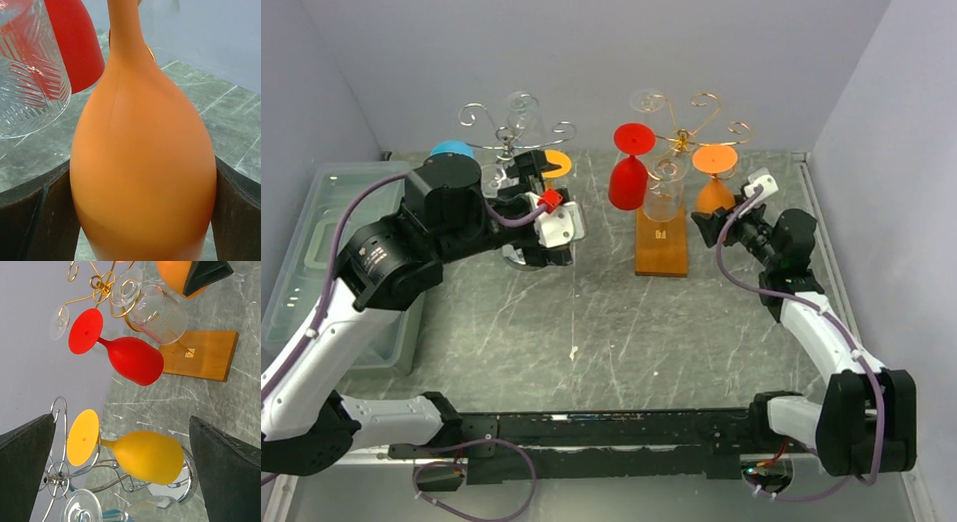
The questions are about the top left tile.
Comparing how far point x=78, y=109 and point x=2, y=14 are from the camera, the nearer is point x=2, y=14.
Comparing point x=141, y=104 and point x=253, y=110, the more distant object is point x=253, y=110.
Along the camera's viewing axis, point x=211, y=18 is 44.7 centimetres out.
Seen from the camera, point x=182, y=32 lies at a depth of 50.8 centimetres.
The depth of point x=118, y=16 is 7.6 centimetres.
